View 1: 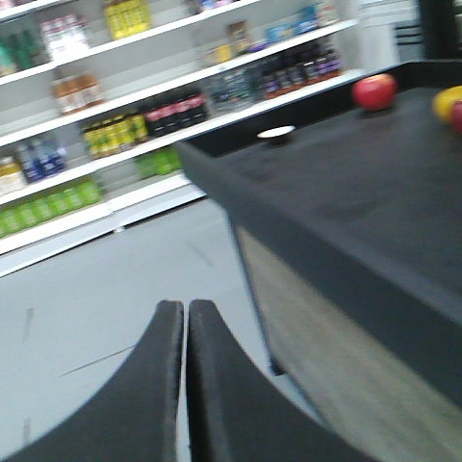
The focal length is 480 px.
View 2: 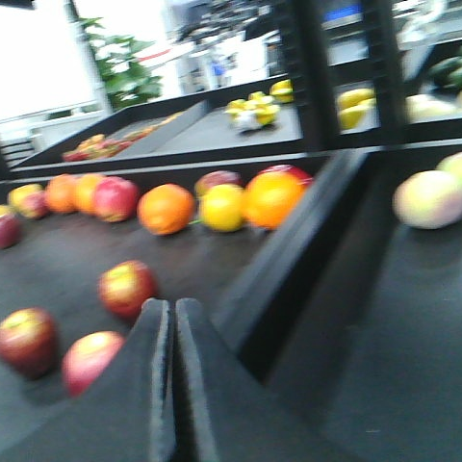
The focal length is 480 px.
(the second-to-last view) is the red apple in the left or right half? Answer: Right.
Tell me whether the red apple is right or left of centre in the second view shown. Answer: Left.
